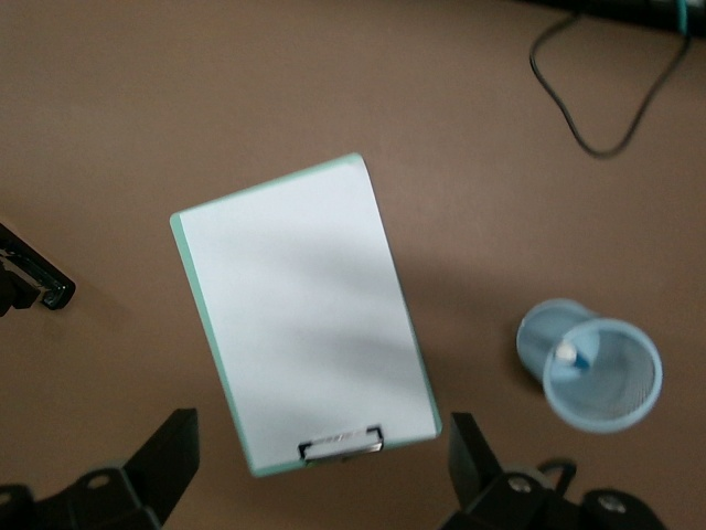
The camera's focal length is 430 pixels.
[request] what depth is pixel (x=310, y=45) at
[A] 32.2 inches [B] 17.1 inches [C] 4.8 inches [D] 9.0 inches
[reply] [B]
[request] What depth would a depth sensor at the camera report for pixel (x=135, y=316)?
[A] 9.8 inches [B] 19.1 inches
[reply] [B]
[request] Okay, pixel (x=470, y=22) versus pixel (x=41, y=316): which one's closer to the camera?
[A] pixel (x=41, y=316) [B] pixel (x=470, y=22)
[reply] [B]
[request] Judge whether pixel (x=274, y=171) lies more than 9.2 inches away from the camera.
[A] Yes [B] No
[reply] [A]
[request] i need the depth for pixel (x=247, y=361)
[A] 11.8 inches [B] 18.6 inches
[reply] [B]
